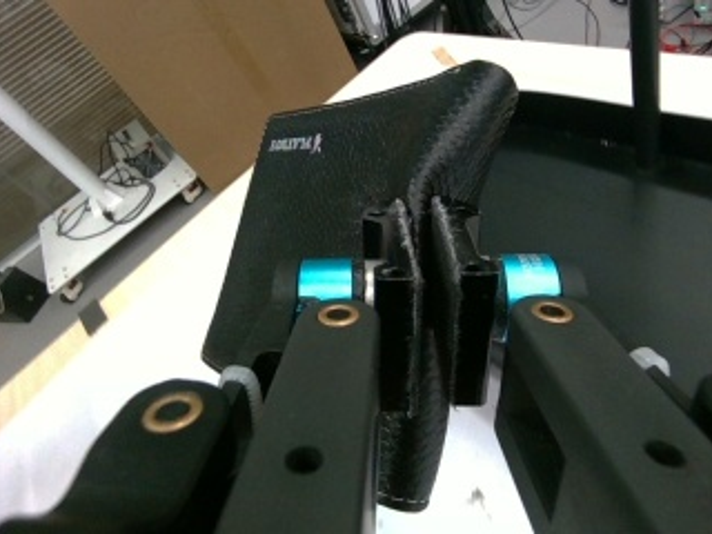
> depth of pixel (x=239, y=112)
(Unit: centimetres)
172.4 cm.
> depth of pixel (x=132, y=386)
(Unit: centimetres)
33.6 cm.
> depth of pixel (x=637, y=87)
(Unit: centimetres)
22.3 cm.
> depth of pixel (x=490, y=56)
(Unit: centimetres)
42.4 cm.
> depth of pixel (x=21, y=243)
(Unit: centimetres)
221.5 cm.
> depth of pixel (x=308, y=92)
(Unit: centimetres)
183.5 cm.
